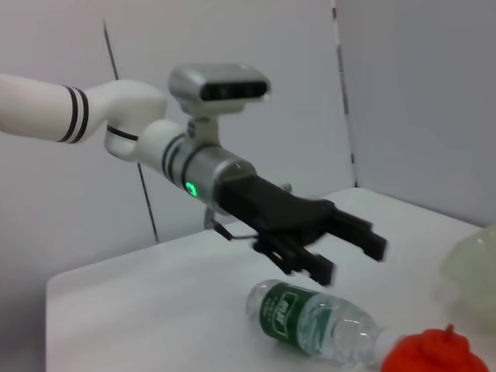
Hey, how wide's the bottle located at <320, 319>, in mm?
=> Looks like 61 mm.
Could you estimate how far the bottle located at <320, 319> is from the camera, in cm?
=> Roughly 49.3 cm from the viewpoint.
